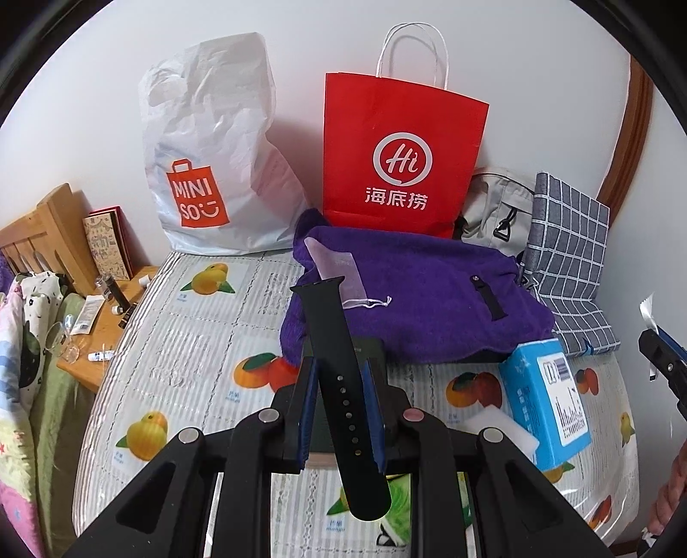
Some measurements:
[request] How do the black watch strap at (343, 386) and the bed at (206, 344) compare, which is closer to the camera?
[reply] the black watch strap
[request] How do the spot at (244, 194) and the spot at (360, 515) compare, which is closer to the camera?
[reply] the spot at (360, 515)
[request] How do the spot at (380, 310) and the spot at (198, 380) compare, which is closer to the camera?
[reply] the spot at (198, 380)
